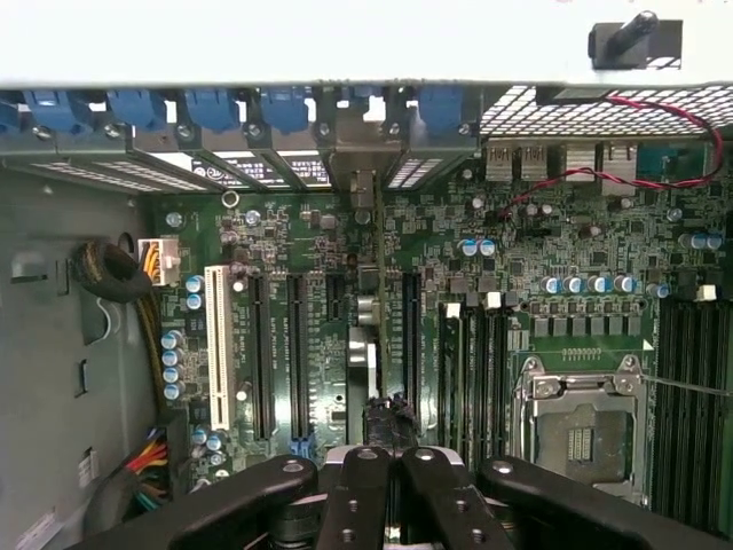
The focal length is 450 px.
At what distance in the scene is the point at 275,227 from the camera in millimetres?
240

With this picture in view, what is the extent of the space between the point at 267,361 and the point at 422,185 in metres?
0.124

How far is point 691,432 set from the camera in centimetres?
25.4

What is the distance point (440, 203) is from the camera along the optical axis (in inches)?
9.52

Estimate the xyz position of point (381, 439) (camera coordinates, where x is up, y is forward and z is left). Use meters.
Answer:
(-0.049, 0.137, -0.005)

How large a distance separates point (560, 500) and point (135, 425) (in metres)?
0.211

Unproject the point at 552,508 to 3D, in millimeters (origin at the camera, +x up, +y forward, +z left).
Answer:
(-45, 88, -37)

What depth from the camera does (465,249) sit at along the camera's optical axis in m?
0.240

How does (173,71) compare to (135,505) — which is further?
(135,505)

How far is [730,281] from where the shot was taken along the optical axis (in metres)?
0.244

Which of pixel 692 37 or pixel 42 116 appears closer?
pixel 692 37

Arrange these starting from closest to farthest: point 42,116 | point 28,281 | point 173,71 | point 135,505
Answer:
point 173,71 < point 42,116 < point 28,281 < point 135,505

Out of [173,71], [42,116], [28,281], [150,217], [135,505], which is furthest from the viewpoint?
[150,217]

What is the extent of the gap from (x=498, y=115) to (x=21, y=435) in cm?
20.6

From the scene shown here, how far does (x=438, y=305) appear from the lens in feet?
0.807

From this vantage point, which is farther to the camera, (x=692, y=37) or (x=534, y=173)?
(x=534, y=173)

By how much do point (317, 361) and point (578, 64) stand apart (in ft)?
0.629

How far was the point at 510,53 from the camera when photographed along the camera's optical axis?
0.090m

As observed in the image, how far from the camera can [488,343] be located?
0.245 m

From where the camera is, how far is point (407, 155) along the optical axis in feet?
0.458

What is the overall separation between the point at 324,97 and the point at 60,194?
0.118 metres

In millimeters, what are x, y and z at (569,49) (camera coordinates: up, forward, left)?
(47, 91, -42)

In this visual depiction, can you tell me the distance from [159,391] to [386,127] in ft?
0.642
